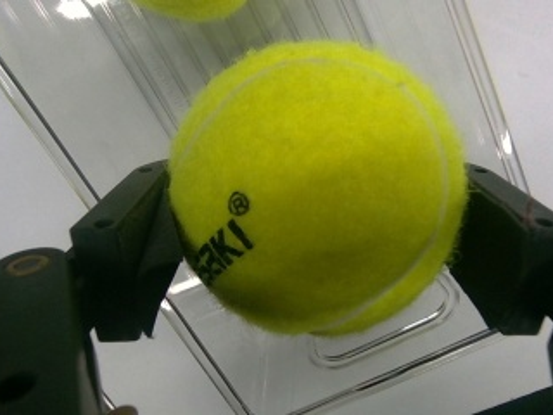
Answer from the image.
(1) Am I right that the surface at (x=18, y=38) is closer to the camera than the surface at (x=45, y=267), or not? (Y/N)
Solution: N
(2) is the surface at (x=76, y=113) further away than 25 cm from cam
(Y/N)
Solution: N
(3) Depth of the surface at (x=82, y=187) from the viewer?
Solution: 16.7 cm
